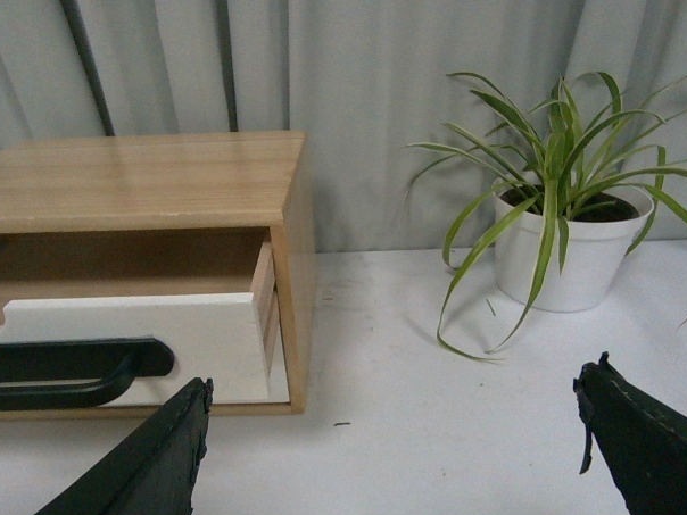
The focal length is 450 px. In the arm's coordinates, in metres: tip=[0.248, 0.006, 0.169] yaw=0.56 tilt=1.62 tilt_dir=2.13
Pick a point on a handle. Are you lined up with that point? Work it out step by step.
Handle: at (65, 373)
Spot straight below the gripper: below the picture
Error right in the picture ≈ -0.178 m
Error up in the picture ≈ 0.136 m
Picture right, in the arm's axes = (cos(yaw), sin(yaw)) = (cos(0.56), sin(0.56)) = (0.847, 0.531)
Picture up, in the arm's axes = (-sin(yaw), cos(yaw)) = (-0.531, 0.847)
Move = error right · picture right + error up · picture up = -0.178 · (0.847, 0.531) + 0.136 · (-0.531, 0.847) = (-0.223, 0.021) m
Goal = tip + move = (0.248, 0.006) + (-0.223, 0.021) = (0.025, 0.027) m
Distance to move = √((-0.223)² + 0.021²) = 0.224 m
Lined up (within 0.02 m)? 0.224 ≥ 0.02, so no
